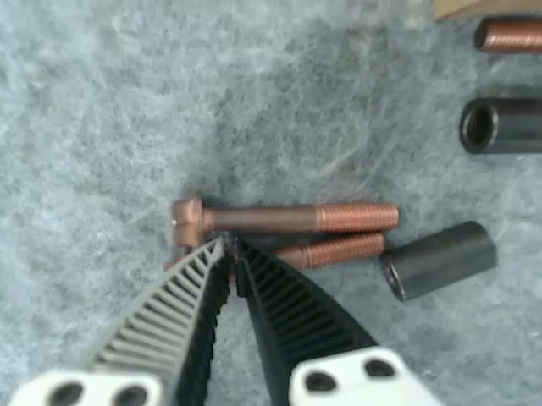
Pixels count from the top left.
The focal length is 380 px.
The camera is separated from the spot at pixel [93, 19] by 12 cm.
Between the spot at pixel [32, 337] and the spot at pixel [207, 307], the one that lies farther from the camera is the spot at pixel [32, 337].
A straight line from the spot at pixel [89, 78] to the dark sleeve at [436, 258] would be 12 cm long.
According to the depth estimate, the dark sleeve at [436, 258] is 13 cm from the camera.
